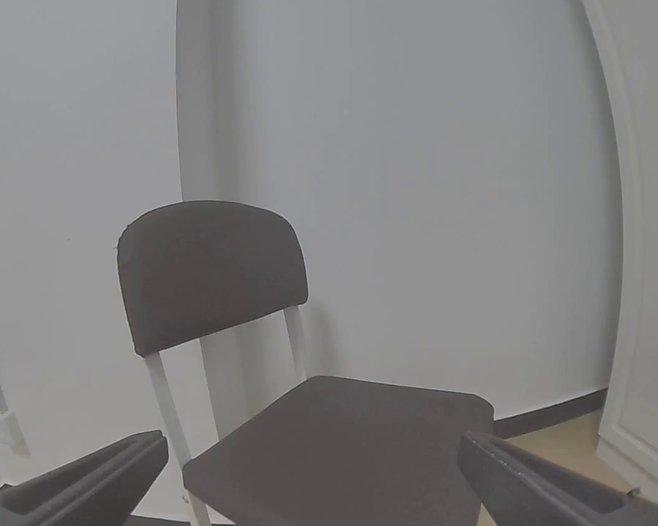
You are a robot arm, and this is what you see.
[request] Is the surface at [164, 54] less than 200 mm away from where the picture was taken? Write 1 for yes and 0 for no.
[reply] 0
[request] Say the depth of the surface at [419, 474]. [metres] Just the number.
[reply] 0.339
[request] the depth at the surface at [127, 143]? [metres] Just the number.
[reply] 0.516
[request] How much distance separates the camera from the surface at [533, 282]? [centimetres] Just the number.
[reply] 89.5
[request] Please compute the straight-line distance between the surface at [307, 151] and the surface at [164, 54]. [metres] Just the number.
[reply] 0.417
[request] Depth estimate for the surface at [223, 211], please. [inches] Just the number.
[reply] 19.9
